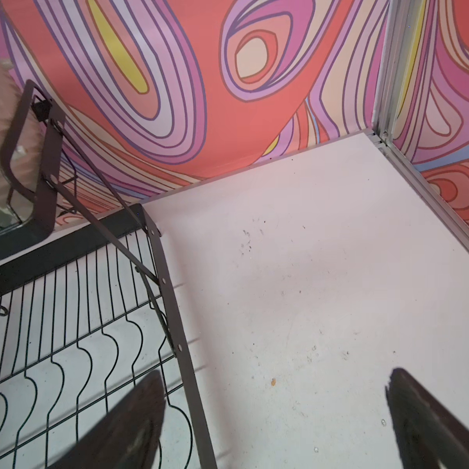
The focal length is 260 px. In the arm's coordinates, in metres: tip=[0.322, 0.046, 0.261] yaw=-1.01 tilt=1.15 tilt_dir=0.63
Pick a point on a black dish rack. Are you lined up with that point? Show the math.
Black dish rack: pixel (61, 331)
Going straight down, the gripper lands at: (307, 433)
Error right in the picture ≈ -0.338 m
Error up in the picture ≈ 0.119 m
Picture right, in the arm's axes = (cos(yaw), sin(yaw)) = (cos(-1.01), sin(-1.01)) = (0.532, -0.847)
Picture up, in the arm's axes = (-sin(yaw), cos(yaw)) = (0.847, 0.532)
Move = error right · picture right + error up · picture up = -0.338 · (0.532, -0.847) + 0.119 · (0.847, 0.532) = (-0.079, 0.350) m
Target = tip + move = (0.322, 0.046) + (-0.079, 0.350) = (0.243, 0.396) m
Distance to move = √((-0.079)² + 0.350²) = 0.359 m
Lined up (within 0.02 m)? 0.359 ≥ 0.02, so no
